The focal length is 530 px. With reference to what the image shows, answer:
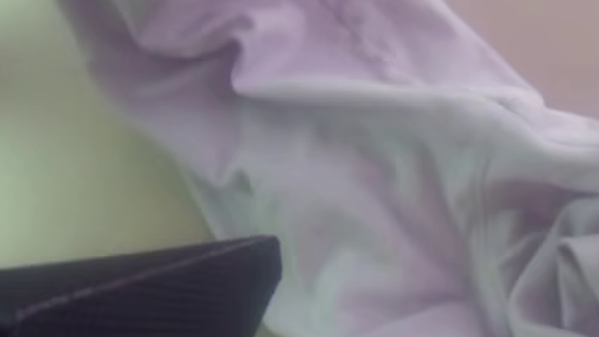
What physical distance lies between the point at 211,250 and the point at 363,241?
0.438 ft

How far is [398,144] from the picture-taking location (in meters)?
0.213

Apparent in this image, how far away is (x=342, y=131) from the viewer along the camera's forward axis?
21.6 cm

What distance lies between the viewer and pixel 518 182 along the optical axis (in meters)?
0.189

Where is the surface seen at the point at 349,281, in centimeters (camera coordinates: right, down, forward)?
(1.9, 4.6, 21.3)

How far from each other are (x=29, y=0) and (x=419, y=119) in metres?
0.377

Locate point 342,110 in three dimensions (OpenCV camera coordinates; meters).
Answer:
(0.017, -0.023, 0.212)

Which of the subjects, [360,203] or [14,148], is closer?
[360,203]

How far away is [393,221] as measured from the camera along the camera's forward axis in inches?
8.47

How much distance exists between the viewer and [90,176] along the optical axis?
1.100 feet

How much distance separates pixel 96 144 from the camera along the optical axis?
340mm

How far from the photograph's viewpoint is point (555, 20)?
10.53 inches

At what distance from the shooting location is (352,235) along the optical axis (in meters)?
0.216

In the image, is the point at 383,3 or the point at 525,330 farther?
the point at 383,3

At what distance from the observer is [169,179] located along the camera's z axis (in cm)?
31.5

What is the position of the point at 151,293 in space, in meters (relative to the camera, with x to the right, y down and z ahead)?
(-0.022, 0.018, 0.071)

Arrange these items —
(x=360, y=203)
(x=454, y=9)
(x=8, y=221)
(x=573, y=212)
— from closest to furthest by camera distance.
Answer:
(x=573, y=212) < (x=360, y=203) < (x=454, y=9) < (x=8, y=221)

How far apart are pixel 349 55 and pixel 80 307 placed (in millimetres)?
181

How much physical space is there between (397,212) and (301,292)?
0.175 ft

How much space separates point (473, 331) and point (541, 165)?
7.2cm

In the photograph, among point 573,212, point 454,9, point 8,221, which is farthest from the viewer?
point 8,221

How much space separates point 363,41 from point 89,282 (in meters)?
0.182

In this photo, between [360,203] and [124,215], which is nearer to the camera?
[360,203]
